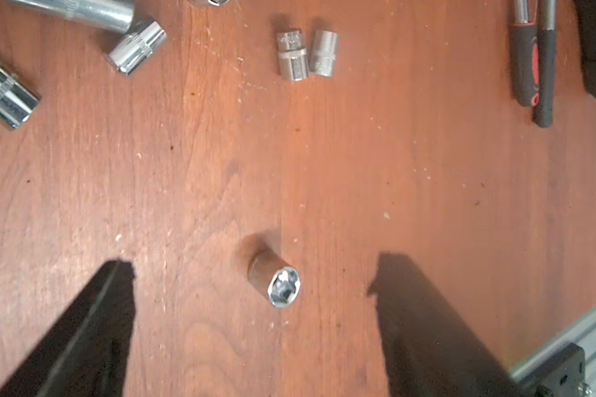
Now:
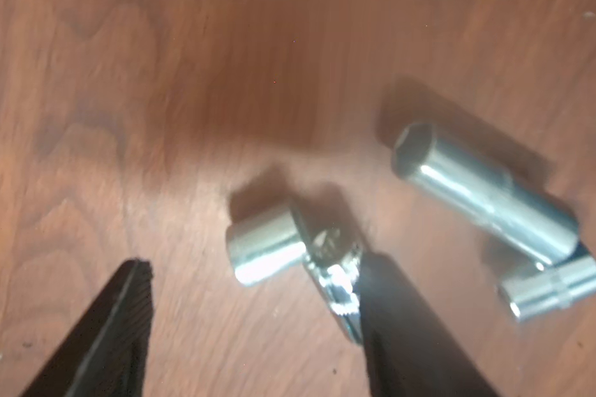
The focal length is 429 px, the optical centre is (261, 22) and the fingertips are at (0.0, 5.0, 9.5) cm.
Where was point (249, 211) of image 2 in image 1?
out of view
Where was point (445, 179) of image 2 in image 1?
out of view
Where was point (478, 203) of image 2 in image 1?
[60, 2]
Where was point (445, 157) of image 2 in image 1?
out of view
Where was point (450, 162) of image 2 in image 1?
out of view
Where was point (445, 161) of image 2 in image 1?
out of view
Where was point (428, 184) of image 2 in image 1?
out of view
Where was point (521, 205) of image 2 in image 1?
out of view
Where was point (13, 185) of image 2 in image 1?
out of view
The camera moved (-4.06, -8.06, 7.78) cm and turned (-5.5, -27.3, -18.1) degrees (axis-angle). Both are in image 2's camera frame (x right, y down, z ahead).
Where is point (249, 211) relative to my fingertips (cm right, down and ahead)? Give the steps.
Same point in image 1: out of view, so can't triangulate
Depth: about 12.6 cm
Right of the camera: about -0.3 cm
Down from the camera: about 5.2 cm
Offset = (right, down, depth) - fingertips = (-0.3, 5.2, 12.6) - (0.0, 5.0, 9.5) = (-0.3, 0.2, 3.1) cm
Between the fingers? no
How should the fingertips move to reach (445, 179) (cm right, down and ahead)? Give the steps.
Same point in image 1: out of view, so can't triangulate
Depth: about 10.7 cm
Right of the camera: about 4.6 cm
Down from the camera: about 3.7 cm
Offset = (right, down, depth) - fingertips = (4.6, 3.7, 10.7) - (0.0, 5.0, 9.5) = (4.6, -1.3, 1.2) cm
Between the fingers? no
